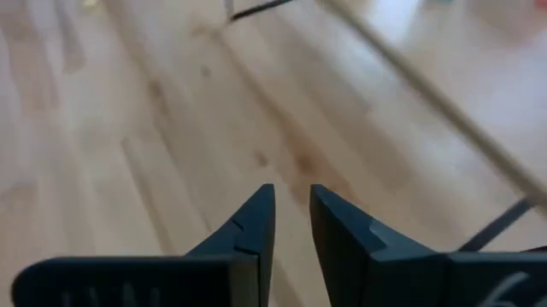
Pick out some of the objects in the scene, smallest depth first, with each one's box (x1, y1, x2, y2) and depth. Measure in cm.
black strip: [458, 199, 532, 252]; 27.0 cm
thin wooden stick: [321, 0, 547, 209]; 28.8 cm

